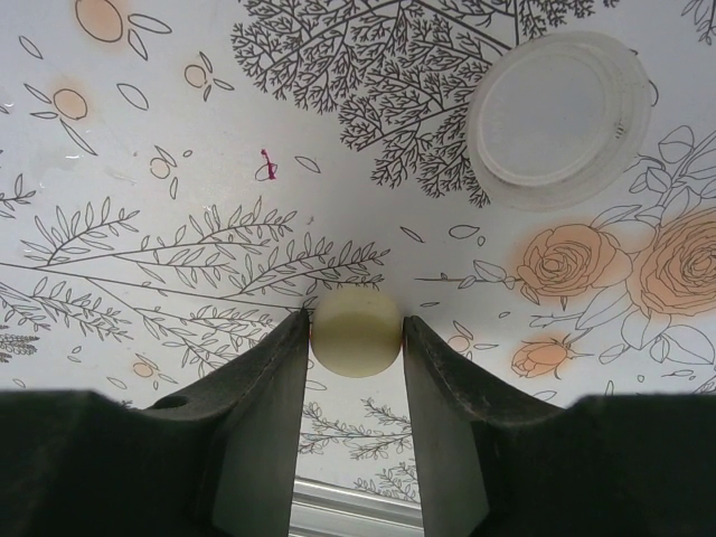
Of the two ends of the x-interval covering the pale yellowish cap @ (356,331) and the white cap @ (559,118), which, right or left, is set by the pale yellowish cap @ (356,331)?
left
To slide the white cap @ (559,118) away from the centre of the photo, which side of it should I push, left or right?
left
